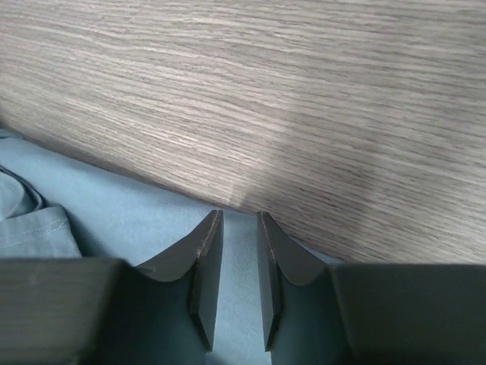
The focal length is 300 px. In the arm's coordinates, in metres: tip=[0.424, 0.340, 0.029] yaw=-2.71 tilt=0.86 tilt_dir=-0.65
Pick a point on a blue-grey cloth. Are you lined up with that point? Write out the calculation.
Blue-grey cloth: pixel (122, 217)
Going straight down, the gripper lands at: (243, 215)
Error right in the picture ≈ -0.088 m
Error up in the picture ≈ -0.012 m
Picture right, in the arm's axes = (cos(yaw), sin(yaw)) = (cos(-2.71), sin(-2.71)) = (-0.908, -0.418)
Picture up, in the arm's axes = (-sin(yaw), cos(yaw)) = (0.418, -0.908)
Move = error right × picture right + error up × picture up = -0.088 × (-0.908, -0.418) + (-0.012) × (0.418, -0.908) = (0.075, 0.048) m
Goal = tip + move = (0.424, 0.340) + (0.075, 0.048) = (0.499, 0.388) m
Length of the move = √(0.075² + 0.048²) = 0.089 m
Lined up (within 0.02 m)? 0.089 ≥ 0.02, so no
